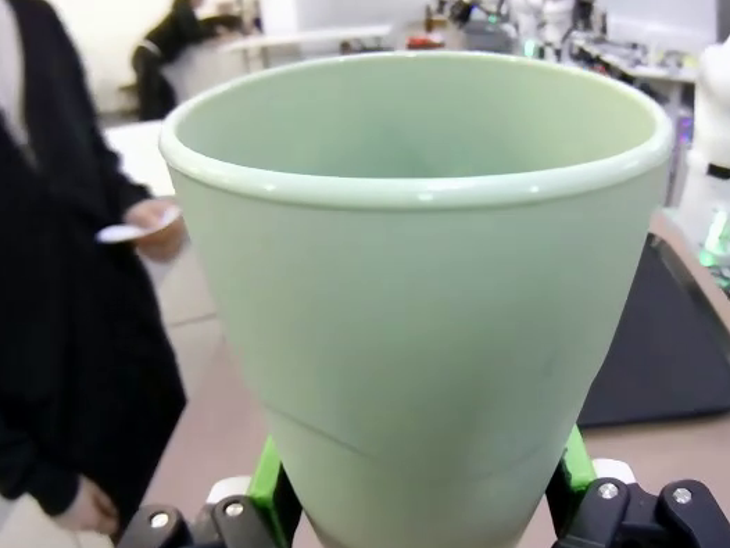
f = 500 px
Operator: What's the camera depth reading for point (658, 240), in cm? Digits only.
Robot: 60.4
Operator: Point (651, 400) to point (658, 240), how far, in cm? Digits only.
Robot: 29.5
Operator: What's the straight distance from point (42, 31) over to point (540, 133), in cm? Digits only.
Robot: 67.0
